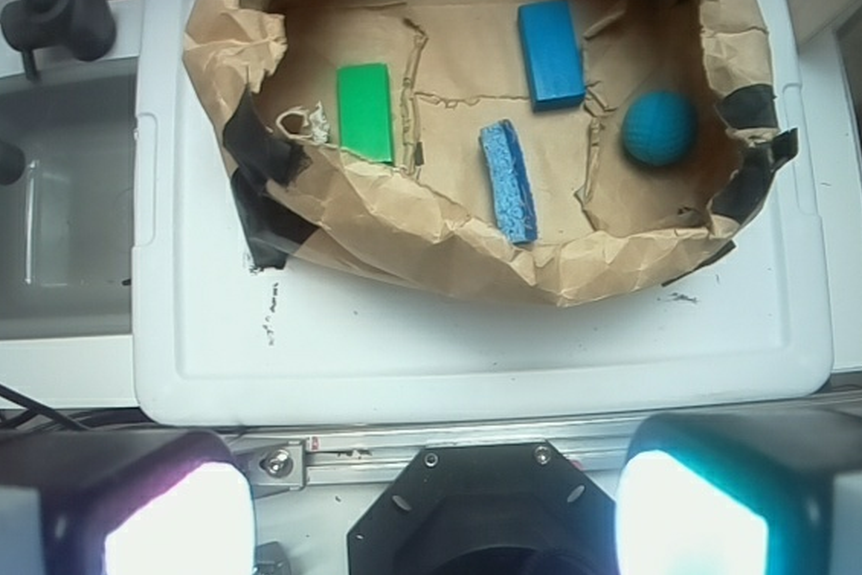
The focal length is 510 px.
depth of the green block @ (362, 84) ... 0.283 m
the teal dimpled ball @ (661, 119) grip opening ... 0.037 m
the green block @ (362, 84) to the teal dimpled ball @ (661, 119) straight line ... 0.163 m
